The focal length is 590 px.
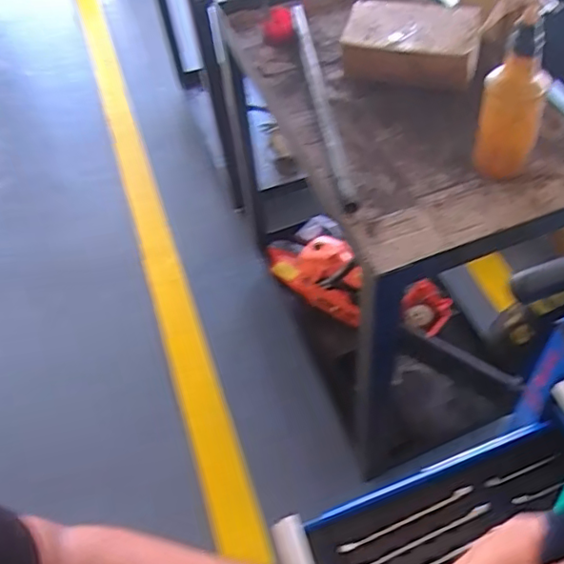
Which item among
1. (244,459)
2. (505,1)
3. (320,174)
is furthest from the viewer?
(244,459)

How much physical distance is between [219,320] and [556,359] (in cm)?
146.9

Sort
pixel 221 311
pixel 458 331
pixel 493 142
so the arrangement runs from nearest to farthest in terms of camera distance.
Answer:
pixel 493 142
pixel 458 331
pixel 221 311

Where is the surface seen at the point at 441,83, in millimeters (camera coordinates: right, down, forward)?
(297, -372, 1058)

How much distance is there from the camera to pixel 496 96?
32.21 inches

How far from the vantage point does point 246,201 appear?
199.8 cm

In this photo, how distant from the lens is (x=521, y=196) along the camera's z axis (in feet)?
2.911

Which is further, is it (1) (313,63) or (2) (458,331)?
(2) (458,331)

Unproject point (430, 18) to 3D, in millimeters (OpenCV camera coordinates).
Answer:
(283, -506, 1083)

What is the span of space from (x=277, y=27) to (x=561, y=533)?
108.6cm

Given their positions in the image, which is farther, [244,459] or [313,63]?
[244,459]

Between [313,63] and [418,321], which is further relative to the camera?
[418,321]

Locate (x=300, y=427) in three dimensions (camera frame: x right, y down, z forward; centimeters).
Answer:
(5.6, 41.2, 169.8)

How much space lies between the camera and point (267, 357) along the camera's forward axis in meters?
1.828

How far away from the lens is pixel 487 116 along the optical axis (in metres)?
0.853

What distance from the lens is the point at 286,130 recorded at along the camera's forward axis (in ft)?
3.534

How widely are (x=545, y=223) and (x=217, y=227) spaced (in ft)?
4.529

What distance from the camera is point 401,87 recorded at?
3.560ft

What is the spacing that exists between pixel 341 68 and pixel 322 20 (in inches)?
7.71

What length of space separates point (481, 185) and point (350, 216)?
8.81 inches

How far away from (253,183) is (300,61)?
856 millimetres

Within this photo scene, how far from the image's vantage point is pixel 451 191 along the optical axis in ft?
3.005

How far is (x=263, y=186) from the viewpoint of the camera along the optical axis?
2.019m
